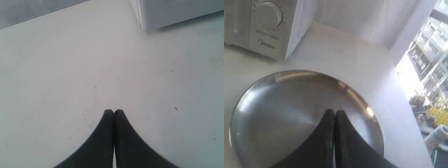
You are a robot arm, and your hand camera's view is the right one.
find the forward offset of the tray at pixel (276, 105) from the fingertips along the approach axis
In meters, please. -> 0.168
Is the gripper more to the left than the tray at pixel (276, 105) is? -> nope
